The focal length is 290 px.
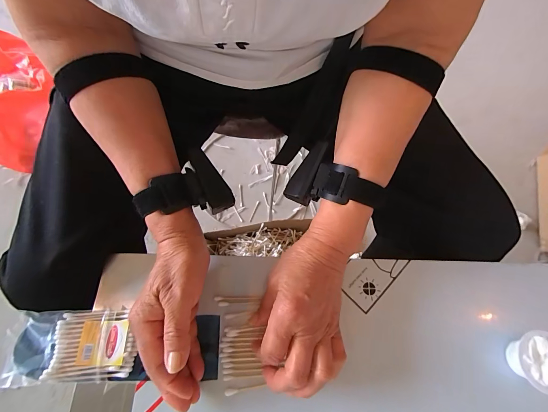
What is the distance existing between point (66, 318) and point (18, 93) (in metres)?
0.75

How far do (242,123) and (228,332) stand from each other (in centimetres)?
28.7

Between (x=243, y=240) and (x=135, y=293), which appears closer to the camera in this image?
(x=135, y=293)

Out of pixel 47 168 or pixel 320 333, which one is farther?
pixel 47 168

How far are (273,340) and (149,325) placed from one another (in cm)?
10.3

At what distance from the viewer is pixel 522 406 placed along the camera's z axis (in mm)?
282

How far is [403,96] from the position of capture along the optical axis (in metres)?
0.25

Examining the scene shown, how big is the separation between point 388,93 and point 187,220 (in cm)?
21.0

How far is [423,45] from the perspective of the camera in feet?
0.77

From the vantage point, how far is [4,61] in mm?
886

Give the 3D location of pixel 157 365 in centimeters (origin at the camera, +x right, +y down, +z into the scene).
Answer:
(-9.5, 13.1, 23.2)

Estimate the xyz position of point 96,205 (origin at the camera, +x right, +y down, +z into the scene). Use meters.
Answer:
(-0.189, 0.000, 0.303)

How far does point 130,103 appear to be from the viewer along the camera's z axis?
24.9 cm

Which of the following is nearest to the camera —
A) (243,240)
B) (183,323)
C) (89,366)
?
(183,323)

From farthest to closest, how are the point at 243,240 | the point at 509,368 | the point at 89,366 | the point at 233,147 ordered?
the point at 233,147
the point at 243,240
the point at 509,368
the point at 89,366

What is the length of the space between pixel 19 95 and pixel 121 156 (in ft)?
2.44

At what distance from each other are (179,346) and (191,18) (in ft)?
0.77

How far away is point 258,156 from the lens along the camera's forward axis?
0.89m

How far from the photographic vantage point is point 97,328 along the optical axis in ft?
0.92

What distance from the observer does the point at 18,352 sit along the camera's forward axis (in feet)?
0.89

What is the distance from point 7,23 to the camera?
1.10 metres

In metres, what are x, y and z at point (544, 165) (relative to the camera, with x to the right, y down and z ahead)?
(0.839, -0.124, 0.905)

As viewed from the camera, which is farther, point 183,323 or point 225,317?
point 225,317
